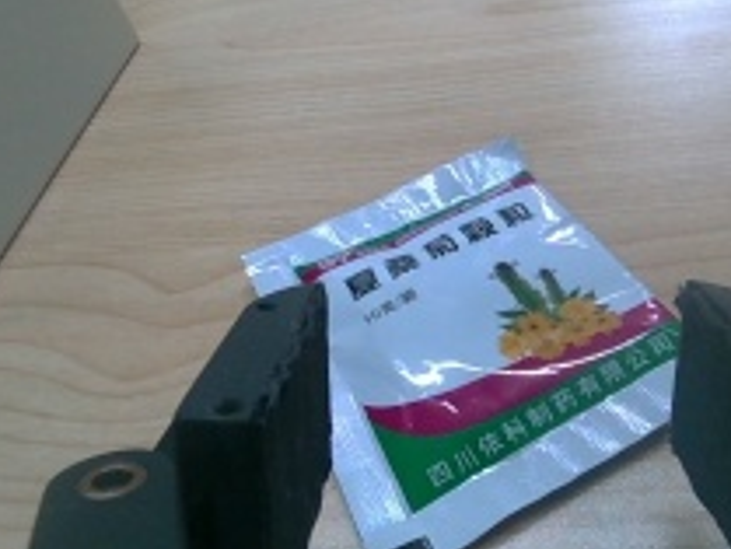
Prompt: is the surface at x=550, y=99 more distant from the lens than the surface at x=596, y=351
Response: yes

Prompt: The surface at x=33, y=463 is less than 3.2 in from camera, true?
Response: no

Prompt: Depth-wise, how much farther is the surface at x=358, y=277 than the surface at x=533, y=351?
Response: 1.0 in

Prompt: please estimate depth for the surface at x=152, y=393
Response: 6.8 in

Prompt: Checking: how far is the surface at x=78, y=169 from my camera right now?
Response: 9.4 in

